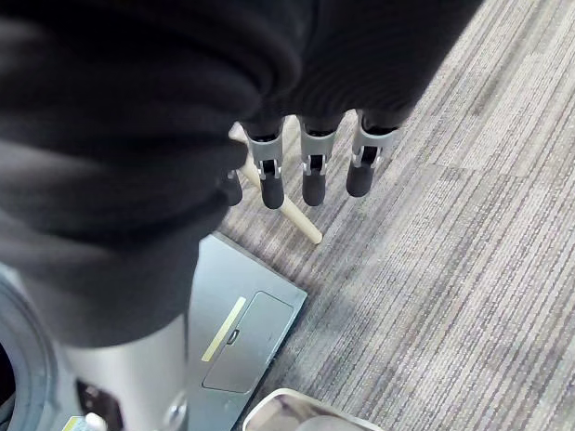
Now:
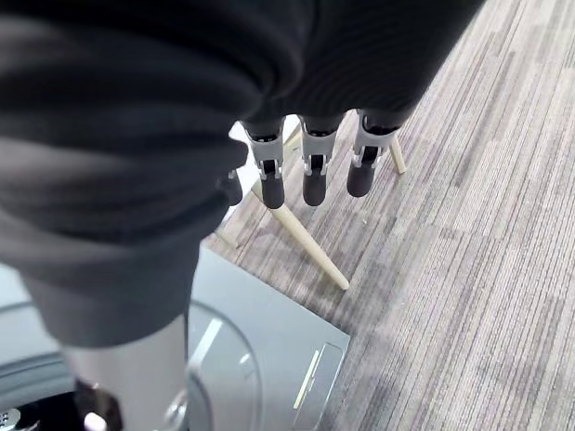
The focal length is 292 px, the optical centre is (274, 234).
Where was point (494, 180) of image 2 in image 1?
[527, 103]
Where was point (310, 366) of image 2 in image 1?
[231, 314]
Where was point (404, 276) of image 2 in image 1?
[387, 227]
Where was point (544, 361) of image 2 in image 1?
[561, 343]
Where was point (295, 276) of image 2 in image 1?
[271, 229]
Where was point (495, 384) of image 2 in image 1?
[482, 369]
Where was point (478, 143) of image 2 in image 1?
[513, 59]
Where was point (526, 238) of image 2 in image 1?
[562, 174]
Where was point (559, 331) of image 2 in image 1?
out of view
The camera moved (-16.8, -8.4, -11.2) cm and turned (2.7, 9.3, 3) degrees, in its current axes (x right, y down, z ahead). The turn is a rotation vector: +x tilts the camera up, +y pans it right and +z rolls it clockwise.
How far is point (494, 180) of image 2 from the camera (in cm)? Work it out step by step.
Match in image 1: (527, 103)
Lens distortion: small
Corrected for the turn = (527, 103) rotated by (-2.7, -9.3, -3) degrees = (444, 122)
Parallax in y = 122 - 180 = -58 px
Pixels from centre = 122 - 234 = -112 px
Depth = (focal length * move down - pixels from centre * move ahead) / parallax = (292 * (-8.4) - (-112) * (-11.2)) / (-58) = (-2452.8 - 1254.4) / (-58) = -3707.2 / (-58) = 63.9 cm
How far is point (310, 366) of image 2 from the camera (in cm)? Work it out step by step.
Match in image 1: (231, 314)
Lens distortion: small
Corrected for the turn = (231, 314) rotated by (-2.7, -9.3, -3) degrees = (185, 336)
Parallax in x = 185 - 310 = -125 px
Pixels from centre = 185 - 274 = -89 px
Depth = (focal length * move right - pixels from centre * move ahead) / parallax = (292 * (-16.8) - (-89) * (-11.2)) / (-125) = (-4905.6 - 996.8) / (-125) = -5902.4 / (-125) = 47.2 cm
